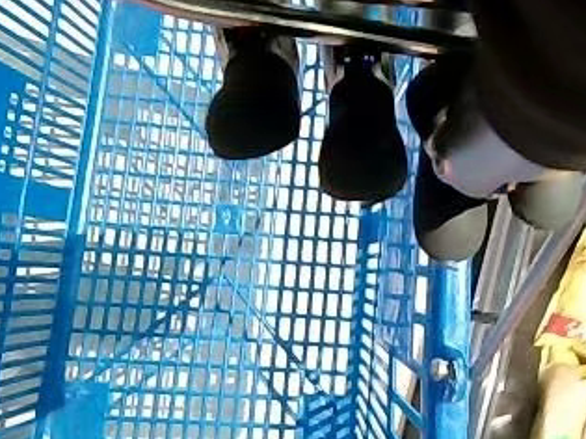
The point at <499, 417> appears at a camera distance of 60.9 centimetres.
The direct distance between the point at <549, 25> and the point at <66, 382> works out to 42.4 centimetres.
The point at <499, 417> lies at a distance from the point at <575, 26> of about 62.8 centimetres.
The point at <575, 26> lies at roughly 5.8 centimetres from the camera.
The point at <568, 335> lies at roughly 62.3 centimetres from the camera.
